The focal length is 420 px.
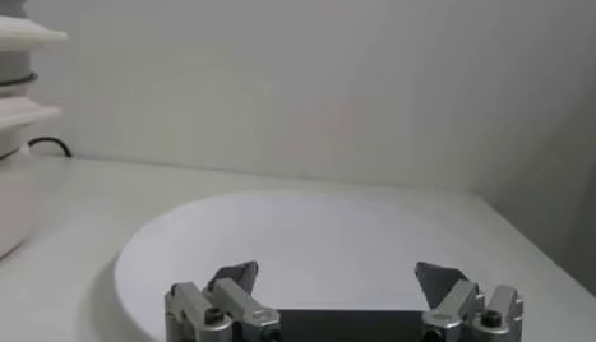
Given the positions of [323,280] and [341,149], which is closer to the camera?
[323,280]

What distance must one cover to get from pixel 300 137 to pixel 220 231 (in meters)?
0.255

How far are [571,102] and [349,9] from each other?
0.362m

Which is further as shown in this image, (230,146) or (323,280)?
(230,146)

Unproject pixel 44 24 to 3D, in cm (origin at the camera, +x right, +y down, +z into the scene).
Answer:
(-36.1, -20.8, 60.9)

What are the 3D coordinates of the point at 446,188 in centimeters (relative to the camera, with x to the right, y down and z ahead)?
(23.8, 2.8, 66.0)

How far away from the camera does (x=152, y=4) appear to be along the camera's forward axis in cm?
59.5

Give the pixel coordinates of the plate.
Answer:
[327, 248]

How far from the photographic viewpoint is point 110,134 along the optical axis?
646 mm

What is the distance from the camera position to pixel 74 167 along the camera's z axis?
2.009 ft

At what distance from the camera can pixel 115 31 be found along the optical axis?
604 mm

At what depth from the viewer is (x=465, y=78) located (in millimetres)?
603

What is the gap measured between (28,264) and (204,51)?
361 mm

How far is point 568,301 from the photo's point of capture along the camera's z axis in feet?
1.242

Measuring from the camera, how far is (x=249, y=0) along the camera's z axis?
582mm

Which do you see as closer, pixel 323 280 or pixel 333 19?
pixel 323 280

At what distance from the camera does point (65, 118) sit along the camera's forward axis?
0.641 metres

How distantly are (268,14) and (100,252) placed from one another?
0.378 metres
